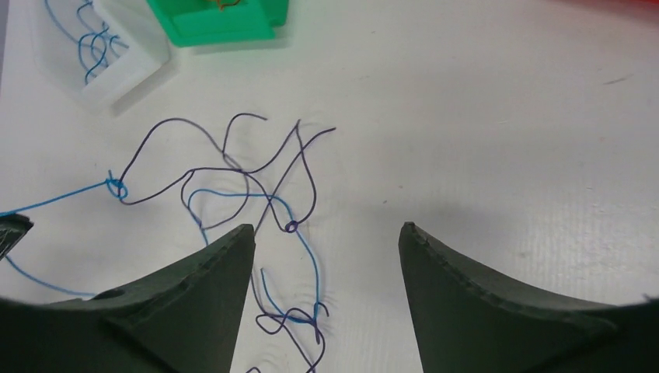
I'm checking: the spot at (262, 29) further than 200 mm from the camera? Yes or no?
Yes.
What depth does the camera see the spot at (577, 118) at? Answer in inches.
Around 8.1 in.
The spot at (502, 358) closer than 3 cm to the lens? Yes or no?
No.
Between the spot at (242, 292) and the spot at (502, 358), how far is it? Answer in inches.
Around 3.6 in.
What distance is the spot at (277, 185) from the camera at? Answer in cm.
Around 30.1 cm.
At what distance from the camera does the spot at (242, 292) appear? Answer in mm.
Around 126 mm.
